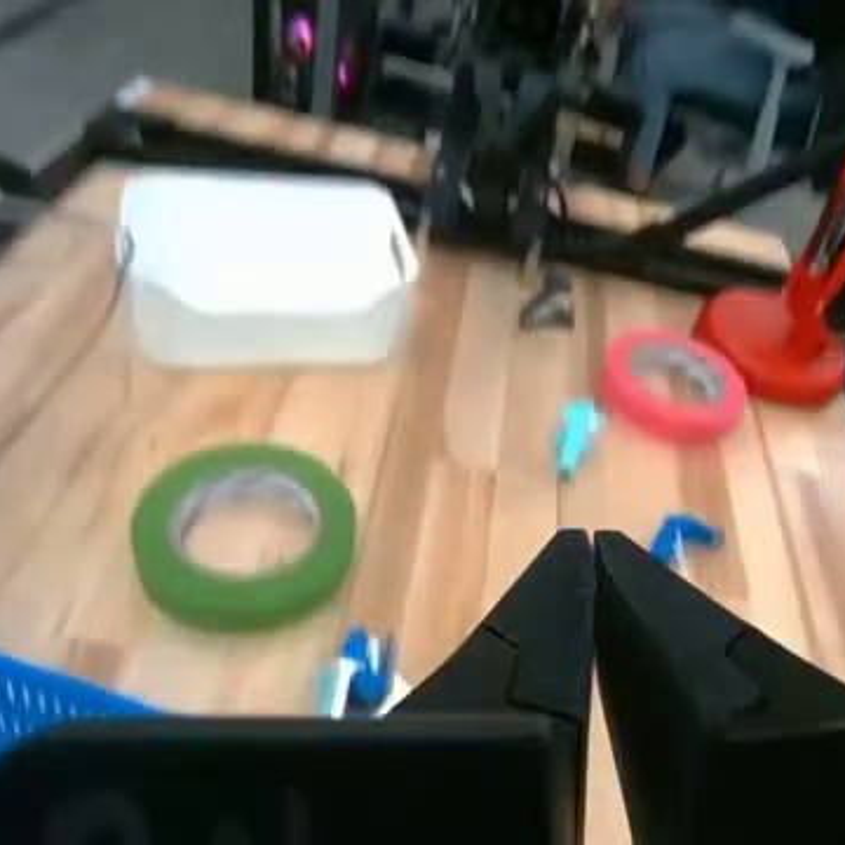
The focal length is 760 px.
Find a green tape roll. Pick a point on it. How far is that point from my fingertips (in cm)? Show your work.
Where the fingertips would meet: pixel (594, 563), depth: about 11.0 cm
Green tape roll: pixel (214, 599), depth: about 38.5 cm
Ahead = object depth - fingertip depth = 38.5 - 11.0 = 27.5 cm
Right of the fingertips: about -16.7 cm
Down from the fingertips: about 6.7 cm
Straight-line distance = sqrt(ahead^2 + right^2 + down^2) = sqrt(27.5^2 + (-16.7)^2 + 6.7^2) = 32.9 cm
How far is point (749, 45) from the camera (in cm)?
217.5
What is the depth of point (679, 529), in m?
0.51
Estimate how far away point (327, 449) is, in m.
0.51
